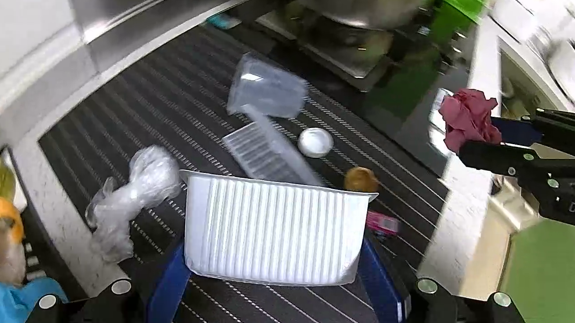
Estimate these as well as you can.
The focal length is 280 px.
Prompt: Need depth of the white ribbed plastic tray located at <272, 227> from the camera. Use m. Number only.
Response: 0.100

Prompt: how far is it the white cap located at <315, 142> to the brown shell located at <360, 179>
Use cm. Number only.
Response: 6.2

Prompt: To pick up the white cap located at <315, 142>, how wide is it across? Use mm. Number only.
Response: 40

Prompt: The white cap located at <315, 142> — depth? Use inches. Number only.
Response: 11.5

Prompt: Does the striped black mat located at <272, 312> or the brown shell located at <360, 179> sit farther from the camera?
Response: brown shell

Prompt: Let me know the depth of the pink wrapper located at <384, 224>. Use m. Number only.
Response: 0.243

